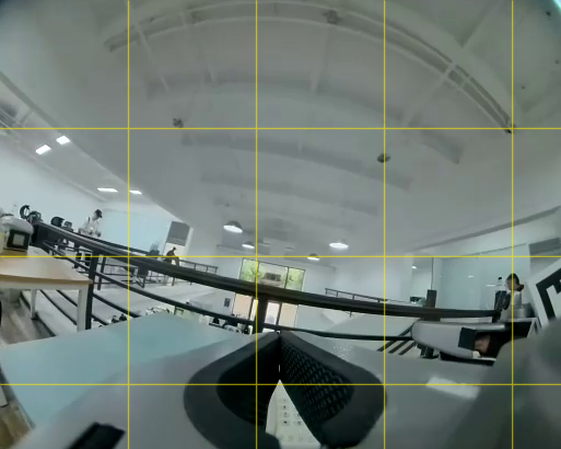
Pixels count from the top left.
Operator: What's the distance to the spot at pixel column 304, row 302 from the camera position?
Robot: 0.87m
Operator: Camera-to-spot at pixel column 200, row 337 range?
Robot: 0.60m
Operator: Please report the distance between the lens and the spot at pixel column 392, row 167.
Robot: 3.16m
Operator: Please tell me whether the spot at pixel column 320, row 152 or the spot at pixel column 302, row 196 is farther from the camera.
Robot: the spot at pixel column 302, row 196
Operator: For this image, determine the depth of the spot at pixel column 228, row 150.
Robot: 3.88m
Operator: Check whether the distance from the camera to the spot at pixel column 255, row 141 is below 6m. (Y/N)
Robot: Y
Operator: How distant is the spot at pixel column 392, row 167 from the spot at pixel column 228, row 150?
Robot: 3.79m
